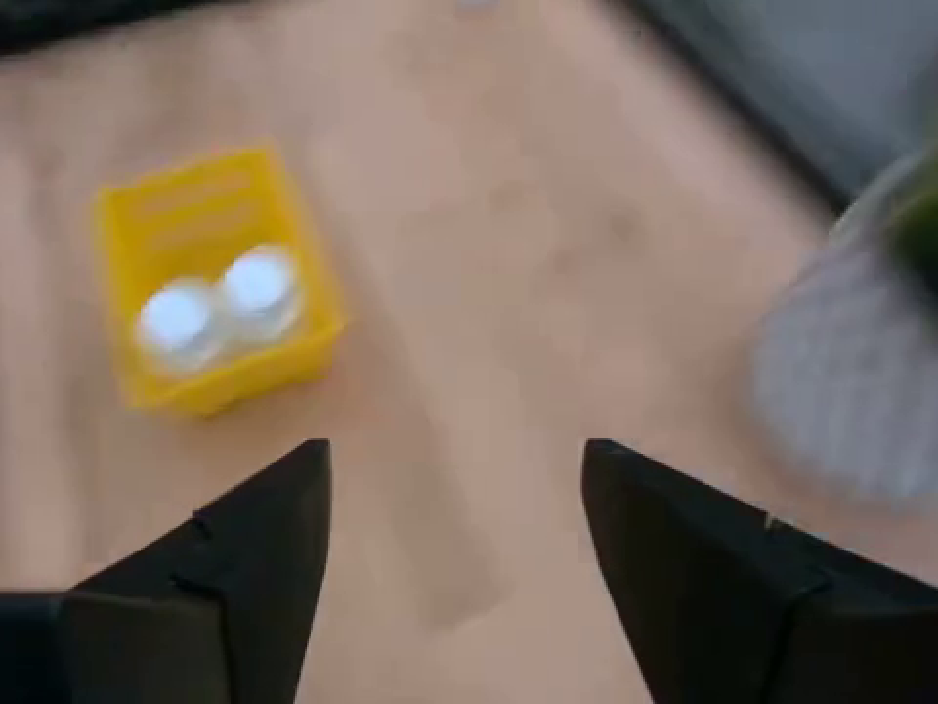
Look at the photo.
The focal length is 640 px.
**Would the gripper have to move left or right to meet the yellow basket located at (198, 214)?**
left

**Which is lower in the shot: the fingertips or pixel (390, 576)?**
pixel (390, 576)

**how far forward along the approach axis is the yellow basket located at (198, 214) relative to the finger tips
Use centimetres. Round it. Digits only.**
32

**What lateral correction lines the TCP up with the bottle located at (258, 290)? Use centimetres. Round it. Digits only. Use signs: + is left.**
8

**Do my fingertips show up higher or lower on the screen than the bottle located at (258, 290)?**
lower

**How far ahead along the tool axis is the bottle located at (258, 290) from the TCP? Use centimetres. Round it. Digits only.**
21

